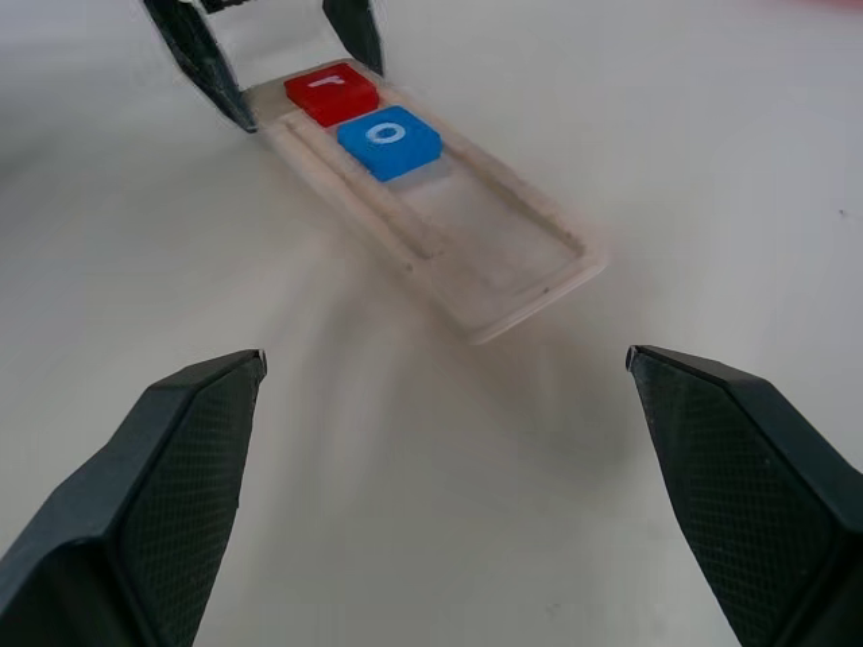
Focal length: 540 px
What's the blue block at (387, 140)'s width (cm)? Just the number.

3.6

